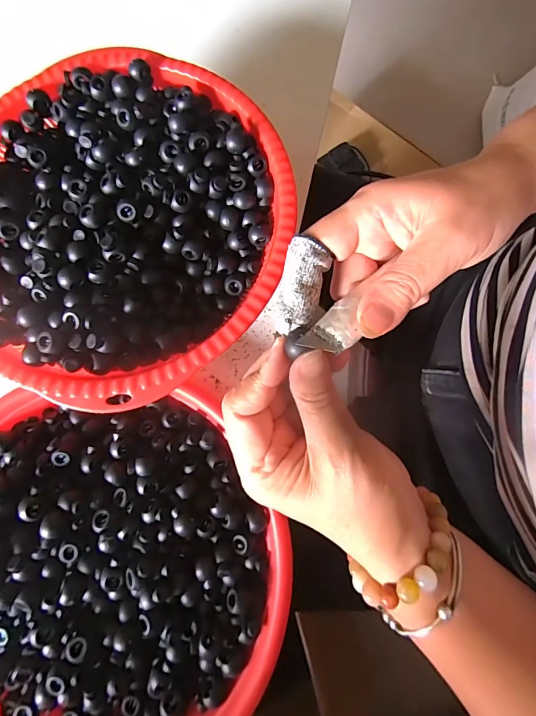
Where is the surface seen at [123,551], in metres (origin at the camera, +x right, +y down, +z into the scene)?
(-0.092, 0.118, 0.273)

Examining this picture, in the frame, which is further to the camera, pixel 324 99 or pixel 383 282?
pixel 324 99

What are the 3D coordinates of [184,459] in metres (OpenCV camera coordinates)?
(-0.059, 0.066, 0.290)

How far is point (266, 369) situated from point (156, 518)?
148mm

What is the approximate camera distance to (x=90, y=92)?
0.244m

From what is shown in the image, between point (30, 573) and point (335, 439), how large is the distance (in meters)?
0.218

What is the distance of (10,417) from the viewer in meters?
0.297

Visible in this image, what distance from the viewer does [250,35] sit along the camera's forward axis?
0.345 m

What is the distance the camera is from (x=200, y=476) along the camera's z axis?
287 mm

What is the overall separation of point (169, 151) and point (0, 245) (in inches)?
5.14

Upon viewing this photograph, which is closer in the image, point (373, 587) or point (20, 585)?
point (373, 587)

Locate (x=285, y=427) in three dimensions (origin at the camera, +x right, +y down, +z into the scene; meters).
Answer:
(0.009, 0.032, 0.207)

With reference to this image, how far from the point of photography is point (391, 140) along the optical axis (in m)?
0.771

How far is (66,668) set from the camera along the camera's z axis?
10.58 inches

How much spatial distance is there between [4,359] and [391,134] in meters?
0.835

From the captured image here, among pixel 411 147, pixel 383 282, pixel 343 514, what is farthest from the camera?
pixel 411 147

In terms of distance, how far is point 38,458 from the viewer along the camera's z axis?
0.280 m

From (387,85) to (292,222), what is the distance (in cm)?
99.2

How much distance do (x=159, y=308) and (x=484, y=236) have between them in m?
0.193

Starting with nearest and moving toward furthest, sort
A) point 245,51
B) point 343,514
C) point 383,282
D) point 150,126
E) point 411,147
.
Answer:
1. point 383,282
2. point 343,514
3. point 150,126
4. point 245,51
5. point 411,147

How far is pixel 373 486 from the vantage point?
0.613 ft

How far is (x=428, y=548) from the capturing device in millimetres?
208

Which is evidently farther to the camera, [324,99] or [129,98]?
[324,99]
